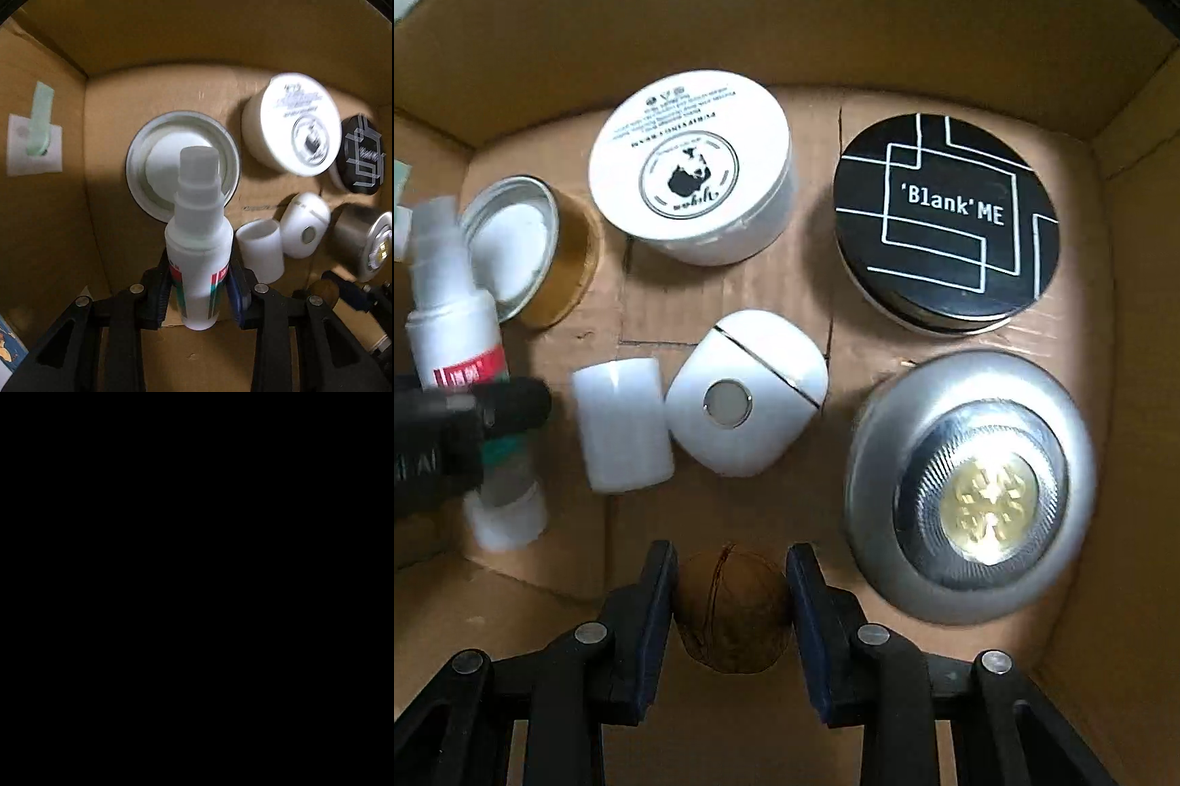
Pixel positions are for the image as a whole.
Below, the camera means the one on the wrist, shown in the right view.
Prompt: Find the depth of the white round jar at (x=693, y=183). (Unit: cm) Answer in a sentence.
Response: The white round jar at (x=693, y=183) has a depth from the camera of 10 cm.

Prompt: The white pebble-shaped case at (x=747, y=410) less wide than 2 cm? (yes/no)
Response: No.

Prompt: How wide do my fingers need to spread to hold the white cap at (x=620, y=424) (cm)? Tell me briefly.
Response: The white cap at (x=620, y=424) measures 3 cm across.

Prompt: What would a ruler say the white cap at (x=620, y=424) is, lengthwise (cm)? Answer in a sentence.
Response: The maximum extent of the white cap at (x=620, y=424) is roughly 4 cm.

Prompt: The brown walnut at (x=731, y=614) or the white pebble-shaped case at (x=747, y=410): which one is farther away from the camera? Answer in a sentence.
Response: In terms of distance to the camera, between the brown walnut at (x=731, y=614) and the white pebble-shaped case at (x=747, y=410) the larger belongs to the white pebble-shaped case.

